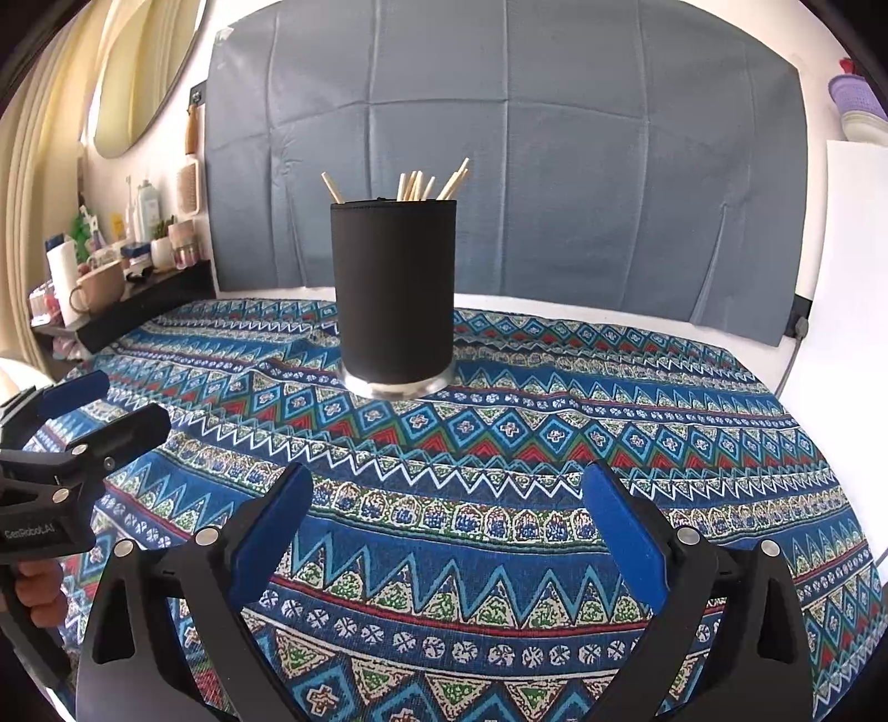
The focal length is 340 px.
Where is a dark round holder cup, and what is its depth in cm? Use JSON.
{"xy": [393, 251], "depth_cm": 24.2}
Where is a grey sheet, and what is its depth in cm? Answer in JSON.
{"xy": [636, 141], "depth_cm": 35.4}
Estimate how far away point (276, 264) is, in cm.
56.1
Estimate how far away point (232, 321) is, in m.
0.46
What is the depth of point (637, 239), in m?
0.43
